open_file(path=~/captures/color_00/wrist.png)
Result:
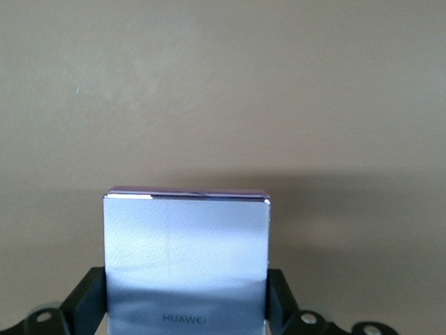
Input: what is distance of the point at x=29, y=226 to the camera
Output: roughly 21.5cm
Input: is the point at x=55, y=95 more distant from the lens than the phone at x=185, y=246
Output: yes
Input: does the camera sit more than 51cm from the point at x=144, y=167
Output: no
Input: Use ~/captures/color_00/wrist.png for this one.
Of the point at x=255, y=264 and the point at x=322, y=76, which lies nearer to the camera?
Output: the point at x=255, y=264
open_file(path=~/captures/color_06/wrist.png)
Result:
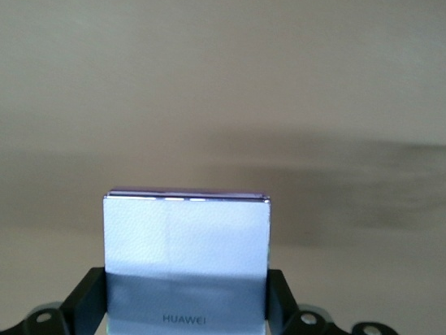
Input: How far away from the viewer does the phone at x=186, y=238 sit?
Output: roughly 13.7cm
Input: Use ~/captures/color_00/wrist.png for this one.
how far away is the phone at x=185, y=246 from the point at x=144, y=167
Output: roughly 9.4cm
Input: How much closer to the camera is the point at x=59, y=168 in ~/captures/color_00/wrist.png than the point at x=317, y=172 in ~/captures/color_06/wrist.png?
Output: 14.8cm
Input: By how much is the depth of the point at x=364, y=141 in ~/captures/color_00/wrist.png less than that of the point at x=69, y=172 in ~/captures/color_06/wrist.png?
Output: 13.8cm
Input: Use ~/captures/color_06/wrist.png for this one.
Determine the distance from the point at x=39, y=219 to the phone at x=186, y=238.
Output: roughly 30.8cm
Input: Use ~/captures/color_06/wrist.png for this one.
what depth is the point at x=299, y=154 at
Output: roughly 35.4cm
